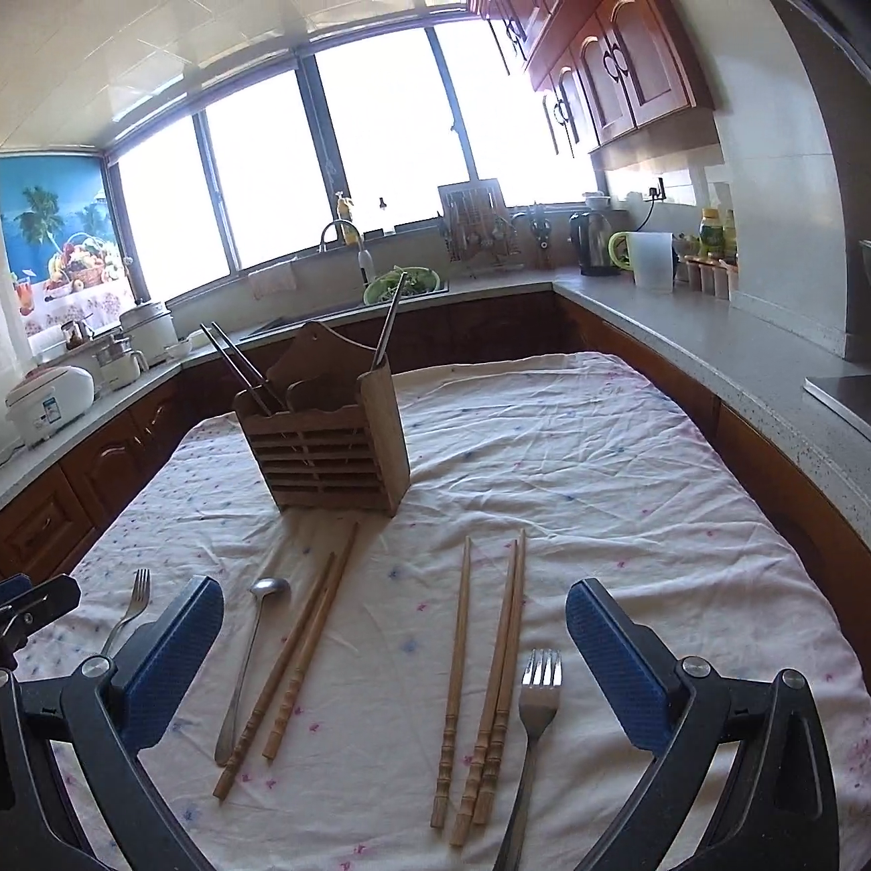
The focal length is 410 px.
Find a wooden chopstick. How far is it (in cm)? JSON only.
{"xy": [467, 557], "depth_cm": 32.4}
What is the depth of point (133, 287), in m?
2.011
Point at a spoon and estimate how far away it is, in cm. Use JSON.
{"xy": [269, 585], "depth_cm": 33.8}
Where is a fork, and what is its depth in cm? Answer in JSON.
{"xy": [541, 681], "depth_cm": 20.3}
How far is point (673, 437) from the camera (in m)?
0.380
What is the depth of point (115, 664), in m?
0.064
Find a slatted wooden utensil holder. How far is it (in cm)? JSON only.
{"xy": [333, 451], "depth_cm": 38.3}
